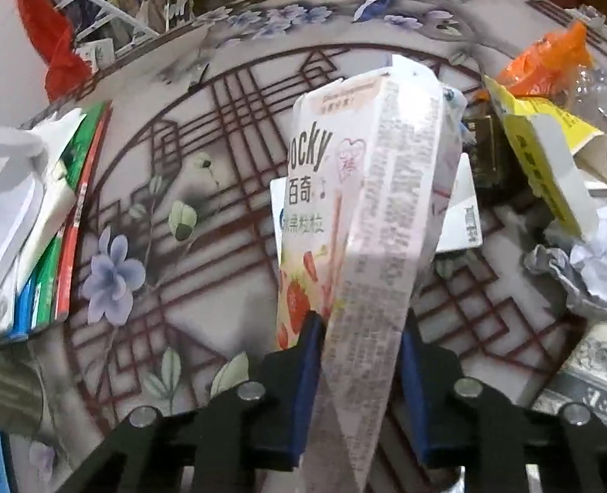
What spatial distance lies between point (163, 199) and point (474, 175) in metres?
0.243

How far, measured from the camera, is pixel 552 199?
0.142 m

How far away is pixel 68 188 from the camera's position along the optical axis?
0.916 ft

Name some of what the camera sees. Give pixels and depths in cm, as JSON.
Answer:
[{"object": "pink Pocky box", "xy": [364, 224], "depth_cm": 10.2}, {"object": "yellow carton", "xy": [547, 153], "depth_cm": 12.3}, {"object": "table", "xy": [258, 118], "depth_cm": 31.3}]

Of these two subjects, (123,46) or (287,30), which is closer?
(287,30)

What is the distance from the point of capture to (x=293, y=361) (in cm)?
9.3

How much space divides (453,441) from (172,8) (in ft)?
5.362

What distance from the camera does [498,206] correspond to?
215 mm

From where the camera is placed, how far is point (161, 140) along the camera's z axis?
0.336 m

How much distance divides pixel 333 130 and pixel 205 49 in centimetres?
39.6

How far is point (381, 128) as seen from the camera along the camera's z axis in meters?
0.102

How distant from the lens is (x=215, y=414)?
0.072 m

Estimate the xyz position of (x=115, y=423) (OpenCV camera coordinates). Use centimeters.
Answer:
(-13.5, 12.2, 20.7)

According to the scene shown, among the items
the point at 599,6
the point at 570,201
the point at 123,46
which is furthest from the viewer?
the point at 599,6

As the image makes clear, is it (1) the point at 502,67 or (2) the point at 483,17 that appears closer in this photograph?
(1) the point at 502,67

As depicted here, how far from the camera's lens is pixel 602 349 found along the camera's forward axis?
11.9 centimetres

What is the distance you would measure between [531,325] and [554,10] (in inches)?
17.34

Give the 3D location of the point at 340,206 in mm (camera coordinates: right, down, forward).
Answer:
(11, -12, 111)
